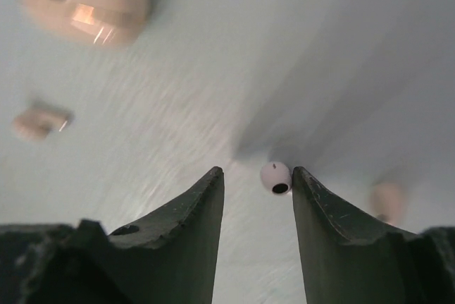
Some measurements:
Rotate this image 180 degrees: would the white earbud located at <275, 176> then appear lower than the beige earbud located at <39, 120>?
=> No
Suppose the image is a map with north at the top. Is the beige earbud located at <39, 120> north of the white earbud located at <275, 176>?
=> Yes
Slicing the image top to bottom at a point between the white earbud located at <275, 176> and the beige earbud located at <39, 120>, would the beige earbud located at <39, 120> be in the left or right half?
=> Left
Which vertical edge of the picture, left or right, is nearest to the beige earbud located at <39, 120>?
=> Left
